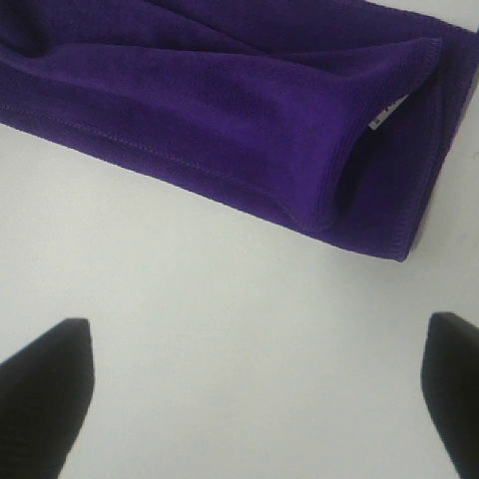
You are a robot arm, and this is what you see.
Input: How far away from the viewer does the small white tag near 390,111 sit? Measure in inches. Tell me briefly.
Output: Looks like 8.3 inches.
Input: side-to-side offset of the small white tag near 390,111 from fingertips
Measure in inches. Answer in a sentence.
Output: It's 2.3 inches to the right.
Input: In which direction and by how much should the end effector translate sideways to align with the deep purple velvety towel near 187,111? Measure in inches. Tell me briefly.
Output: Approximately 1.1 inches to the left.
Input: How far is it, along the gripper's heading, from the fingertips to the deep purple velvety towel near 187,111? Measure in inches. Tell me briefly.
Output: Approx. 5.3 inches.
